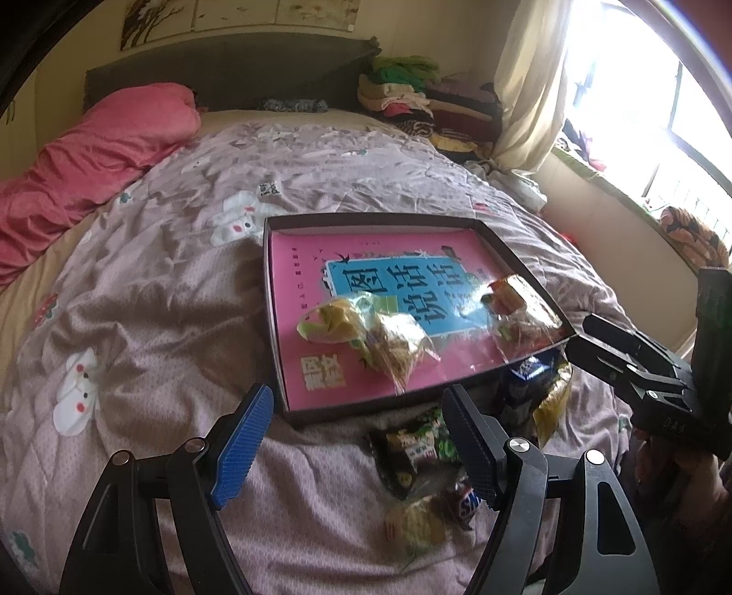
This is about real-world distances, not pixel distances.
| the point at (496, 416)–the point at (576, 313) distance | 11.2 inches |
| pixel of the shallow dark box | (473, 267) |
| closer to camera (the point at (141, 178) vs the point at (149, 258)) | the point at (149, 258) |
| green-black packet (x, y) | (412, 451) |
